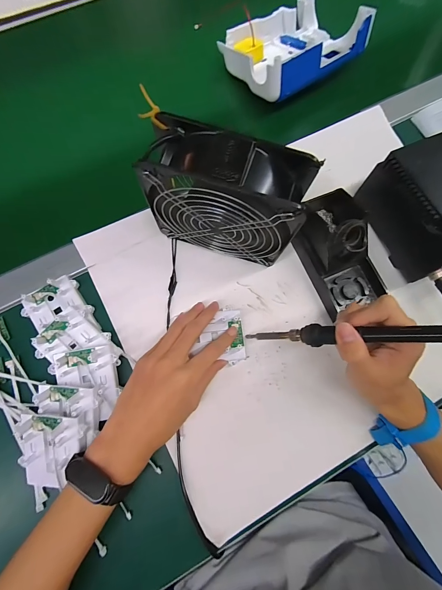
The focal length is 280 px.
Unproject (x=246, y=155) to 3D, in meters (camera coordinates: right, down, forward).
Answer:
(0.020, -0.113, 0.223)

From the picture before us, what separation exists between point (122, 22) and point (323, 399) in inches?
31.37

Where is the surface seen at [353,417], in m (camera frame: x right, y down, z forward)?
(0.152, 0.141, 0.318)

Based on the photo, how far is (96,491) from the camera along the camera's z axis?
0.233 m

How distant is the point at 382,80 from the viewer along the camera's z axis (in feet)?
3.274

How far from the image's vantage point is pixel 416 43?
0.953 meters

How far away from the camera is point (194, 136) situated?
0.237m

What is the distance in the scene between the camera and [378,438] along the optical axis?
30.9 centimetres

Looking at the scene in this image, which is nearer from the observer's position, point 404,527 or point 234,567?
point 234,567

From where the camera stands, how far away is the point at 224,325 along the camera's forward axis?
0.332 metres

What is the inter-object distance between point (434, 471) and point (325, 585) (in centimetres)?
19.7

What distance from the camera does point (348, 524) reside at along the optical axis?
394 mm

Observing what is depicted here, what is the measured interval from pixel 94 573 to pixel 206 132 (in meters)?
0.426

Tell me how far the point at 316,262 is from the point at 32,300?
34.3 cm

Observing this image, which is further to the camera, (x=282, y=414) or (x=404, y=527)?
(x=404, y=527)

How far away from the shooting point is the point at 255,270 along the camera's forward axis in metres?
0.362

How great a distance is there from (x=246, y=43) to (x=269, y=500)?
599 mm

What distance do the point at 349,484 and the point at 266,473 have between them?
283mm

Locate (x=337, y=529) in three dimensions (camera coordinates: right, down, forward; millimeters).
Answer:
(164, 328, 386)

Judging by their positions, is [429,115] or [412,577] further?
[429,115]

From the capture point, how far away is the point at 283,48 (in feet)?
1.409

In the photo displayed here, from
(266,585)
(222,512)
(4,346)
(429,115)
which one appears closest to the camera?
(222,512)

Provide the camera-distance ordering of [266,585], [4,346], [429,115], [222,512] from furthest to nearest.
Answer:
[429,115], [266,585], [4,346], [222,512]
